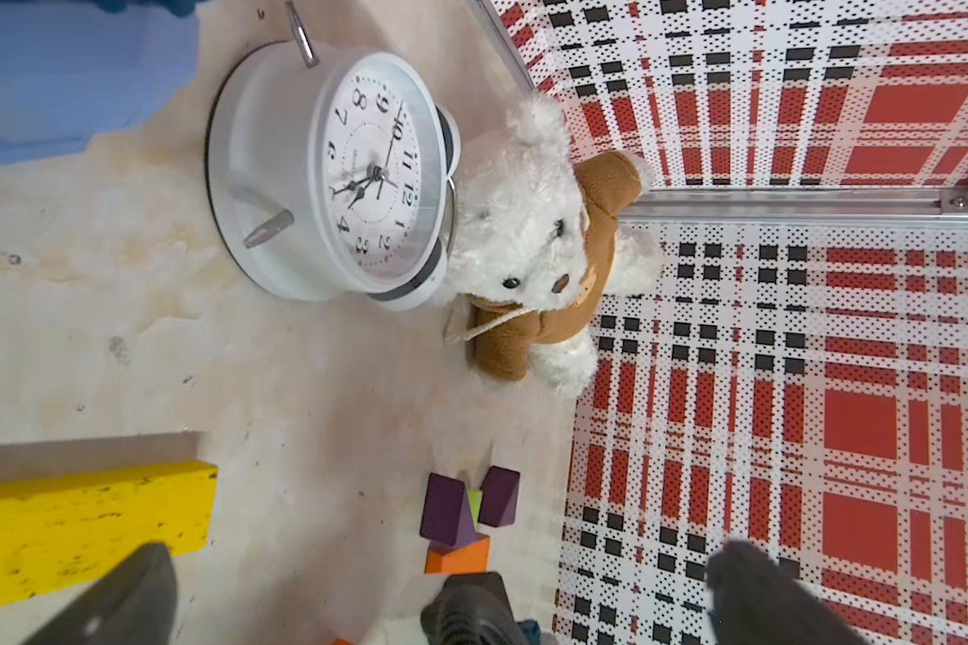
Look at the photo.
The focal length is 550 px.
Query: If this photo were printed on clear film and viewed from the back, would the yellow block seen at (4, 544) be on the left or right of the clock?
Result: right
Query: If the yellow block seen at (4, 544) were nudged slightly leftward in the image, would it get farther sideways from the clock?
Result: yes
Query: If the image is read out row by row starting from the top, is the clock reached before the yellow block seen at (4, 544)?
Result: yes
